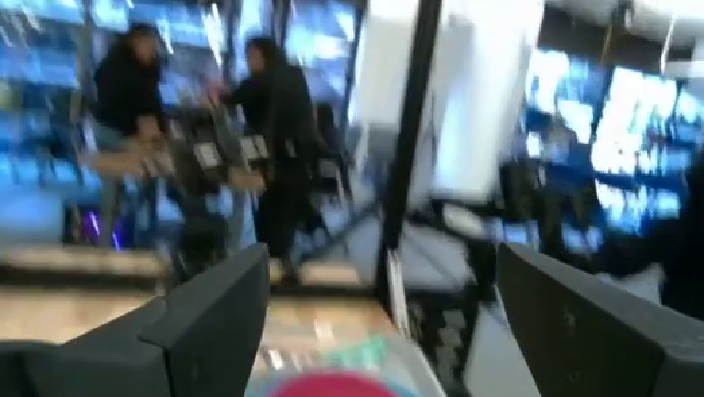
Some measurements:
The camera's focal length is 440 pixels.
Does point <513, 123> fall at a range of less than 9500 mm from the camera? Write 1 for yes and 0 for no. 1
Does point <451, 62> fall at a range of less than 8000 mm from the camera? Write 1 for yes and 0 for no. 1
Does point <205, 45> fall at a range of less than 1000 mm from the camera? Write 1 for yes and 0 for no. 0
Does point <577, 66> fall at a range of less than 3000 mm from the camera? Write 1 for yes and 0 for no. 0
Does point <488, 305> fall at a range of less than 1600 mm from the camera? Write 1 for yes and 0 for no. 1
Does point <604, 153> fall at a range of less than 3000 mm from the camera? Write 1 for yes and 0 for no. 0
